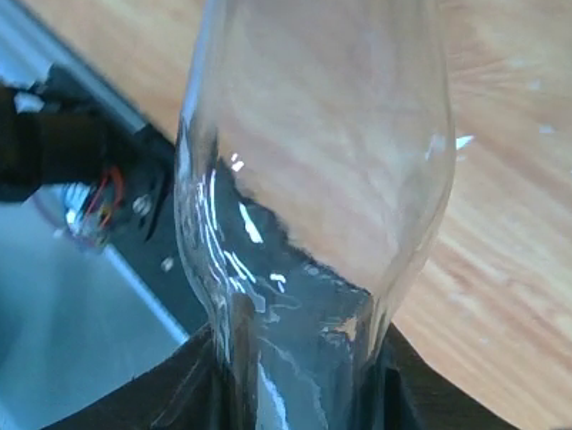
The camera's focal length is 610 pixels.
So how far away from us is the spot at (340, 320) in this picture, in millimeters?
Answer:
115
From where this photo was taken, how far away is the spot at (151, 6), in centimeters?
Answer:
48.5
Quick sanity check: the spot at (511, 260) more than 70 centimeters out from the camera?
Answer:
no
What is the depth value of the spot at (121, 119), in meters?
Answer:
0.518
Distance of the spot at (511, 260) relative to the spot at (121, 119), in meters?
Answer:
0.346
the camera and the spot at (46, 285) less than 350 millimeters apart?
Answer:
no
